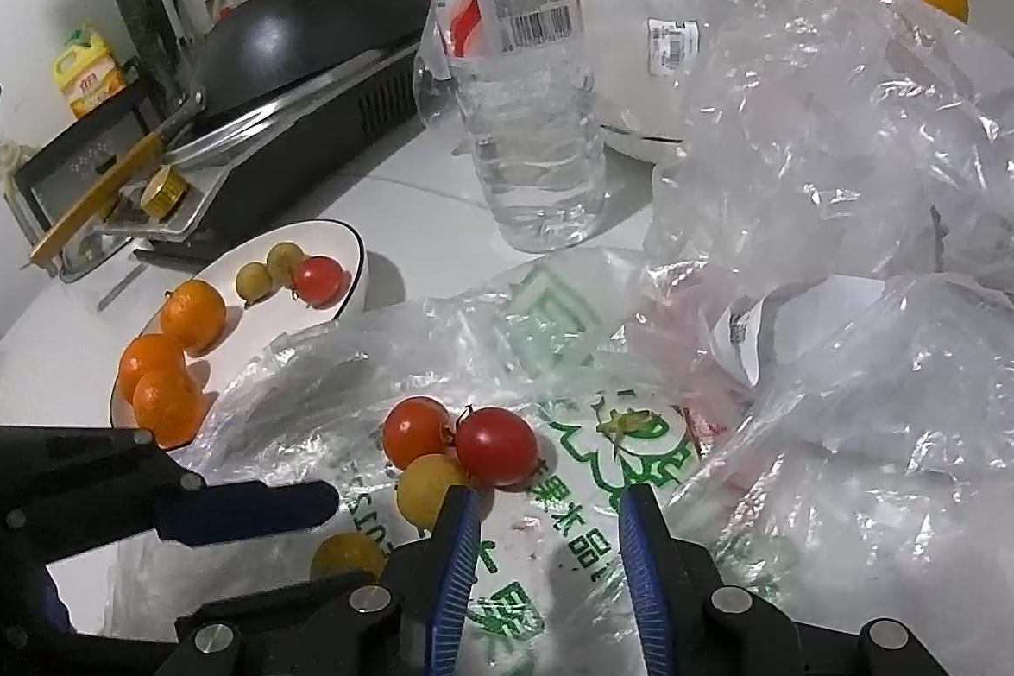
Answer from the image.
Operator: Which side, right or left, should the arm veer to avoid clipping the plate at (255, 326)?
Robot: Right
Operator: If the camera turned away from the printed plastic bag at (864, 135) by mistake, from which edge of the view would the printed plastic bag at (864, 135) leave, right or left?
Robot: Right
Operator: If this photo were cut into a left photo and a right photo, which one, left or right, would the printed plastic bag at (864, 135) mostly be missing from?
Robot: Left
